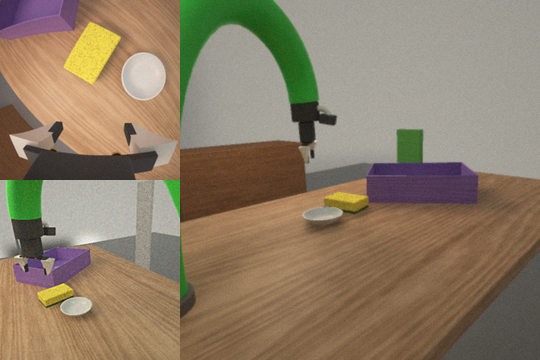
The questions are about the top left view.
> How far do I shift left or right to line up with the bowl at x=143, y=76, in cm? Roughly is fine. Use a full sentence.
Laterally, the bowl at x=143, y=76 lies away from the gripper tips by 10 cm right.
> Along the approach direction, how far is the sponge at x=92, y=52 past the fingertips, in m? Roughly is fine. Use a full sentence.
Along the tool axis, the sponge at x=92, y=52 sits beyond the tool tip by 0.11 m.
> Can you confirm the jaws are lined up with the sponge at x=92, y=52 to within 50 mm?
no
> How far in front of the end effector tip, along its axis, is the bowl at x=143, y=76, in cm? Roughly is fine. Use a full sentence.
The forward distance from the fingertips along the gripper's pointing direction to the bowl at x=143, y=76 is 13 cm.
